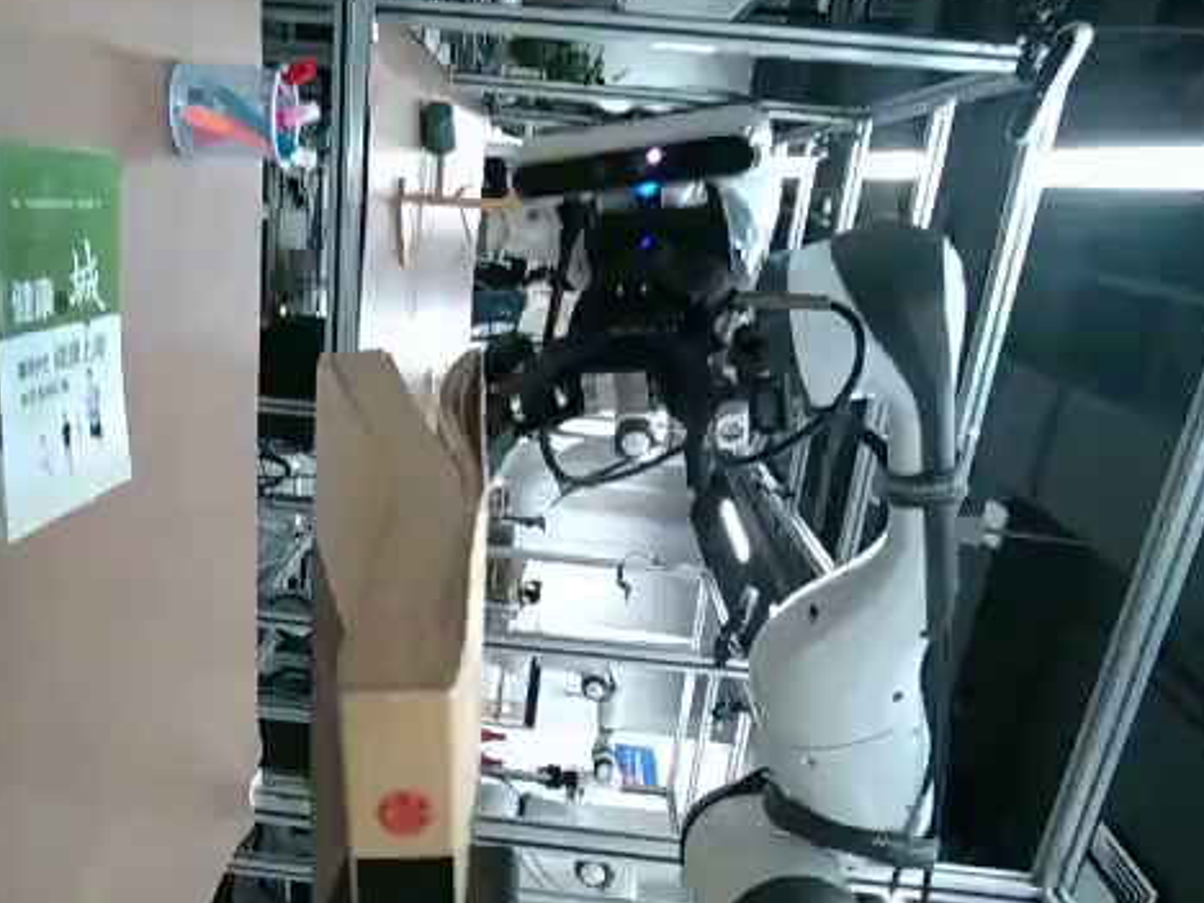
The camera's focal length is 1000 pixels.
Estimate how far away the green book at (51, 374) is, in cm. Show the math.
Physical span ≈ 23.6 cm
Edges: (44, 148), (57, 518)
Span in pixels = sqrt((57 - 44)^2 + (518 - 148)^2) = 370 px
Depth = focal length * physical span / span in pixels = 1000 * 23.6 / 370 = 63.8 cm
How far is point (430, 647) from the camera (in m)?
0.100
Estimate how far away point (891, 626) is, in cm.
54.7
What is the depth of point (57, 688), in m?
0.799
